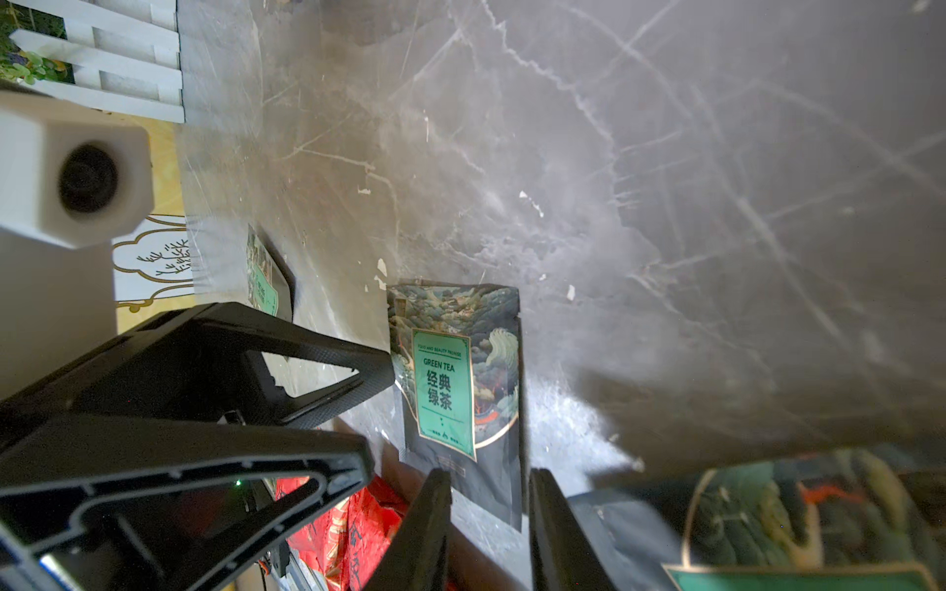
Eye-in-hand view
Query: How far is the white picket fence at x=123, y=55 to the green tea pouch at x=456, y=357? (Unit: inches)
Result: 19.5 inches
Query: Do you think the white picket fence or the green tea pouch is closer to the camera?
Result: The green tea pouch
